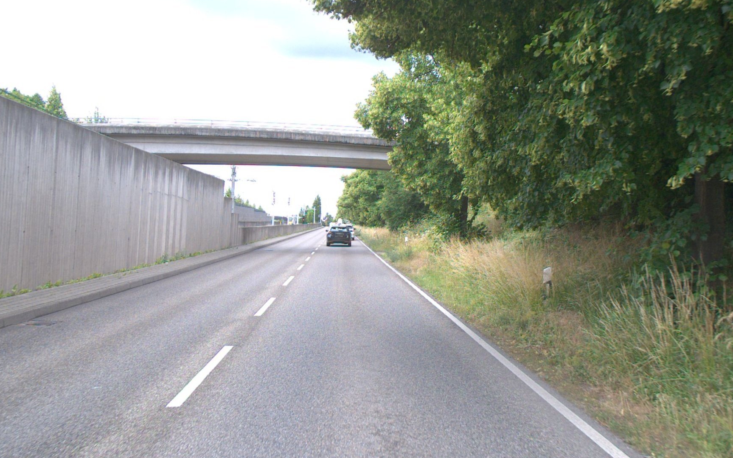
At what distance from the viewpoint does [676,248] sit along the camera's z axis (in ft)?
26.9

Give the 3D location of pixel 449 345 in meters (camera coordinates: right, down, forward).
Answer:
(1.10, 1.47, 9.04)

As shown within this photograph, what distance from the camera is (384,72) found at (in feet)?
76.3

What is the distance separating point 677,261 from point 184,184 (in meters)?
20.2

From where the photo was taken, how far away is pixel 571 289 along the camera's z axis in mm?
10647

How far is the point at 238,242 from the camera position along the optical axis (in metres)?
39.3

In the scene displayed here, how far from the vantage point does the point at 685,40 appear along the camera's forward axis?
19.4 ft

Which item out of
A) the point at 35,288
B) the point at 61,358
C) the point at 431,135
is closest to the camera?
the point at 61,358

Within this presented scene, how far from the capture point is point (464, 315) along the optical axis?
12027mm

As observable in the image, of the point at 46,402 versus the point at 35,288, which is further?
the point at 35,288

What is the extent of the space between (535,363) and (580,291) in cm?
313

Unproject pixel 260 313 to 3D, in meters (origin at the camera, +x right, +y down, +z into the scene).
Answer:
(-1.88, 1.42, 12.11)

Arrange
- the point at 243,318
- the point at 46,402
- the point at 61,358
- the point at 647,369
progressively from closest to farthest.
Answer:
the point at 46,402, the point at 647,369, the point at 61,358, the point at 243,318

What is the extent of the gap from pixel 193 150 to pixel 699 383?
34471mm

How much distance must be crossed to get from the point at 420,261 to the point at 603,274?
1633 centimetres

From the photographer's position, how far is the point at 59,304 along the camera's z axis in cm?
1178

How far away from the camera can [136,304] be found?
516 inches

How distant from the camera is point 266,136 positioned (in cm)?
3716

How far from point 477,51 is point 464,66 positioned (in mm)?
833

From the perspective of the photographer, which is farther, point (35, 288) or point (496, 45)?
point (35, 288)

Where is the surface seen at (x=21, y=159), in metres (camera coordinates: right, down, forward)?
(-6.23, -1.20, 12.35)

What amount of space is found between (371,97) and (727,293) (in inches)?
635

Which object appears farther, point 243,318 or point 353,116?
point 353,116
